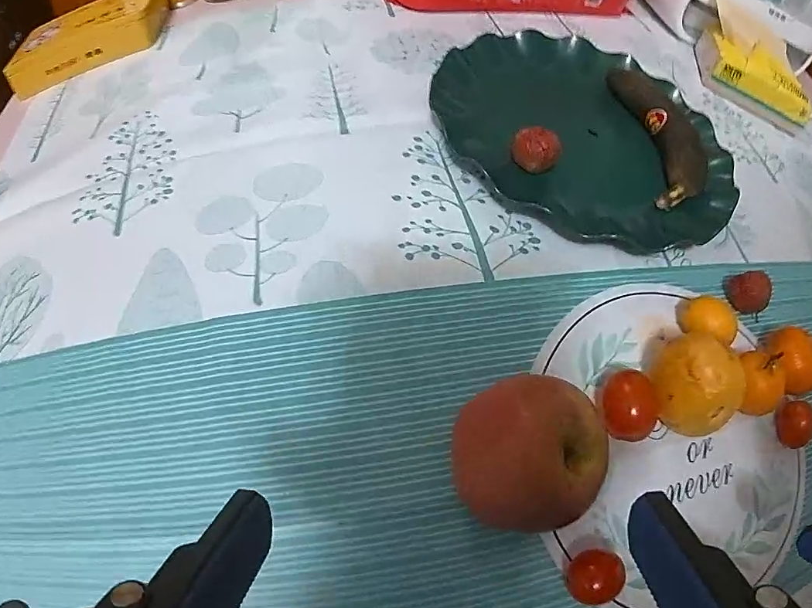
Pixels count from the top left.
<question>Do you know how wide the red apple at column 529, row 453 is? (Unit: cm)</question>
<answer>7</answer>
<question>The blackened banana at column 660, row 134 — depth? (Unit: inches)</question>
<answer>12</answer>
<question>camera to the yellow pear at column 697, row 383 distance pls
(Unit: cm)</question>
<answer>21</answer>
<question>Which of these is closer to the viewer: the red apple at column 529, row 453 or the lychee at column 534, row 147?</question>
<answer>red apple</answer>
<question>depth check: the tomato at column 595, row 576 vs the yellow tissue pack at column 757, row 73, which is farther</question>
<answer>yellow tissue pack</answer>
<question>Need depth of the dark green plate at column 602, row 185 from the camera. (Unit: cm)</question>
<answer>30</answer>
